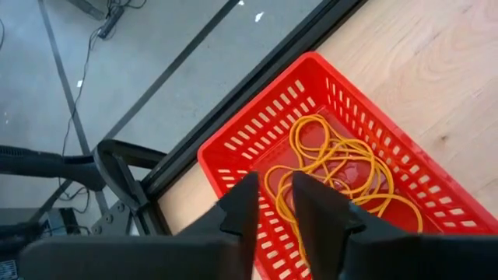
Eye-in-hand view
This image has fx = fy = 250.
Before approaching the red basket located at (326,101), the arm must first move 5.0 centimetres right and 1.8 centimetres up.
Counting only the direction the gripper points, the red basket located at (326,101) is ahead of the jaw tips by 10.4 centimetres.
